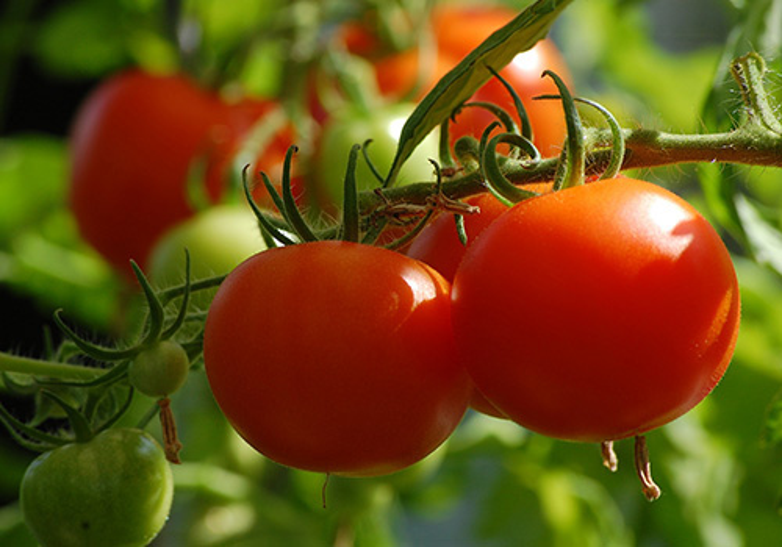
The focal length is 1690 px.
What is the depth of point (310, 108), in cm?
69.1
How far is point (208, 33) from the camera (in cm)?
80.2
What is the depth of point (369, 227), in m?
0.411
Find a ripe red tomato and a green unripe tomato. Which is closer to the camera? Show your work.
Ripe red tomato: at (596, 310), depth ≈ 37.2 cm
Green unripe tomato: at (376, 150), depth ≈ 57.3 cm
Depths: 37.2 < 57.3
Closer to the camera: ripe red tomato
